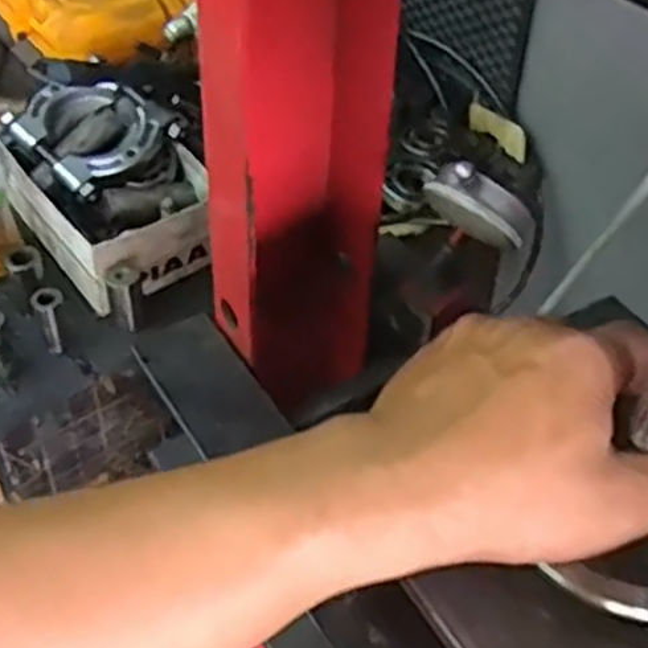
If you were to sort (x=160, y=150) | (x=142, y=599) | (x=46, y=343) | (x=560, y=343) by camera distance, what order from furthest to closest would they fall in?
1. (x=160, y=150)
2. (x=46, y=343)
3. (x=560, y=343)
4. (x=142, y=599)

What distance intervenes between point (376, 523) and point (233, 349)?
0.251 m

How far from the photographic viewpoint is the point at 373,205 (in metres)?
0.536

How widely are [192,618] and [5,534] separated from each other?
7.2cm

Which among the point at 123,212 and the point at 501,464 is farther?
the point at 123,212

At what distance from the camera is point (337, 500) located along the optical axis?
0.325m

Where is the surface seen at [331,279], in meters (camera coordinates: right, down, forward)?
(0.005, -0.030, 0.614)

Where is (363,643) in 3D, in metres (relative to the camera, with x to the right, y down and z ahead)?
(0.017, 0.150, 0.454)

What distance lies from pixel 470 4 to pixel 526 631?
0.651m

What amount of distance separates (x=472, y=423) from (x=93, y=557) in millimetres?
142

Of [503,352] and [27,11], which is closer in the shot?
[503,352]

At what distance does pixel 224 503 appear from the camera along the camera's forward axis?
1.082 ft

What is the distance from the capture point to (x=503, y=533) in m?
0.335

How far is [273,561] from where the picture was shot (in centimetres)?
32.1

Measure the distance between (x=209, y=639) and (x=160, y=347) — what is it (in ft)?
0.859

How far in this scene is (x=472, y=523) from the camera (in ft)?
1.089

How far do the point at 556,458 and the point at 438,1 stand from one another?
25.75 inches

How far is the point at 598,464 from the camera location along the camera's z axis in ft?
1.114

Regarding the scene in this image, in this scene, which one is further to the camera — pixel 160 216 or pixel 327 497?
pixel 160 216

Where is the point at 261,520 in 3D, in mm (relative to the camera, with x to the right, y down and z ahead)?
(-22, 67, 324)

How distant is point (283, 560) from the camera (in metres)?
0.322

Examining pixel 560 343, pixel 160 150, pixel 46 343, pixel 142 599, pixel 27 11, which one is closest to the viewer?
pixel 142 599

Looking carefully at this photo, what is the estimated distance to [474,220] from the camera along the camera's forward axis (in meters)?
0.431
